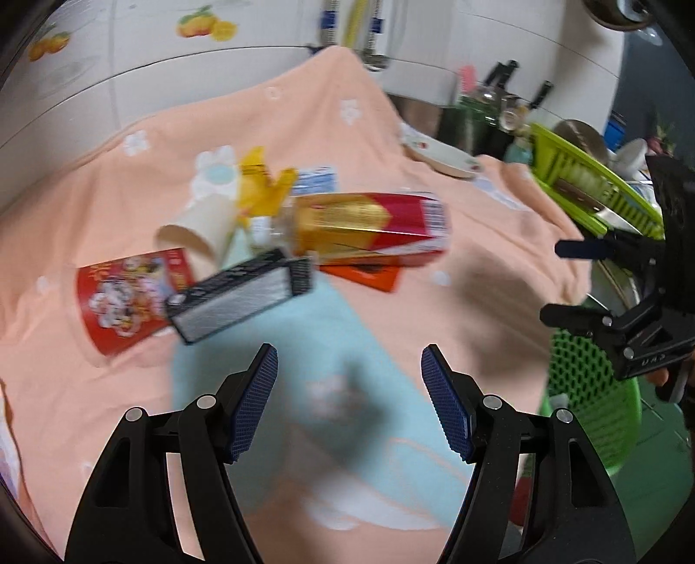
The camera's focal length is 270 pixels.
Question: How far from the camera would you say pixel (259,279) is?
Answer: 0.199m

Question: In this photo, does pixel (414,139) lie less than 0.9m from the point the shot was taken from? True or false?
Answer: true

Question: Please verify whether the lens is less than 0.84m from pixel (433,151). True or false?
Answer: true

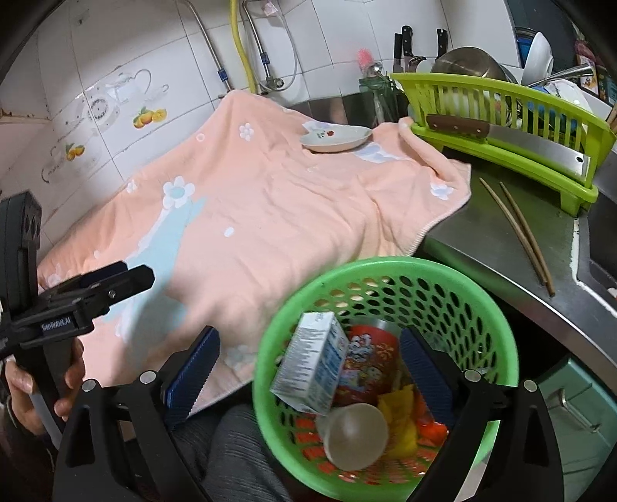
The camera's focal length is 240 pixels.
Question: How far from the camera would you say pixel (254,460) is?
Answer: 0.236m

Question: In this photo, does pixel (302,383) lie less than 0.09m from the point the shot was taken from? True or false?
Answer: false

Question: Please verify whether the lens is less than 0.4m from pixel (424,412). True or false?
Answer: true

